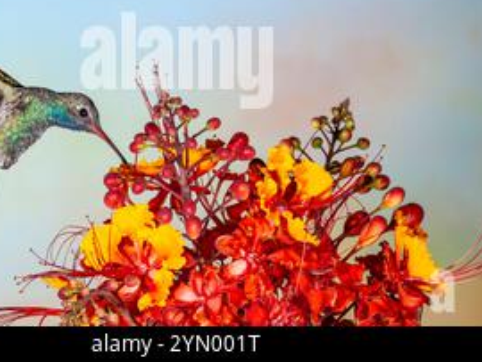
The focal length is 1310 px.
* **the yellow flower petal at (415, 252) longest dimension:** 2.4 cm
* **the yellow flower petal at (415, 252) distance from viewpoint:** 49.1 cm
